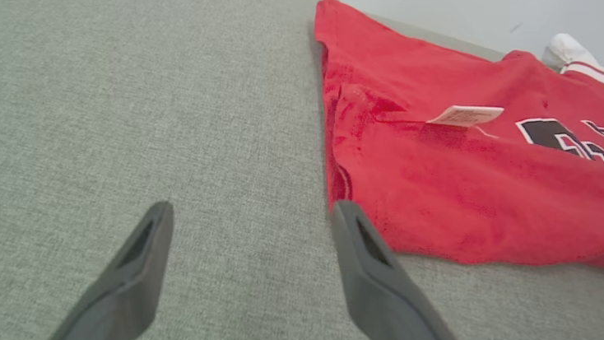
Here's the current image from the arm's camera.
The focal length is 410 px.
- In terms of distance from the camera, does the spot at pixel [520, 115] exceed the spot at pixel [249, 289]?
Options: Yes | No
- Yes
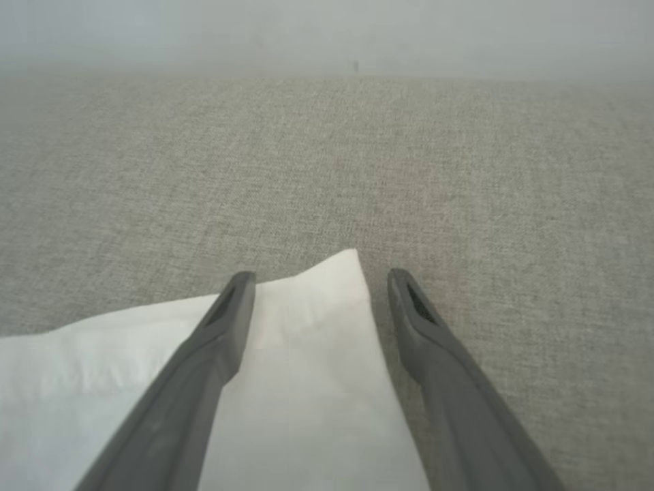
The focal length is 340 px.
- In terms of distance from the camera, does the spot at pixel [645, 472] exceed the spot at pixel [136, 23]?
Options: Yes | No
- No
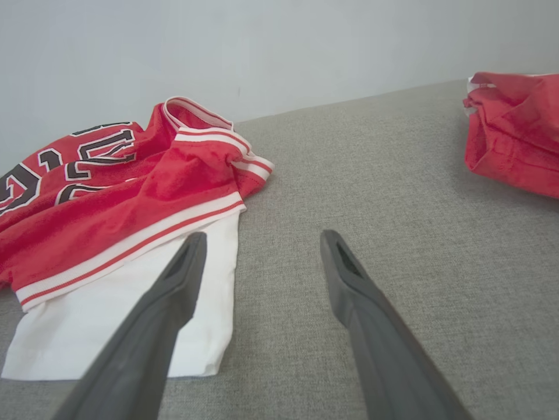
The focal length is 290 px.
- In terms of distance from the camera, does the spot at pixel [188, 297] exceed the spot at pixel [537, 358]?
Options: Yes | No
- No
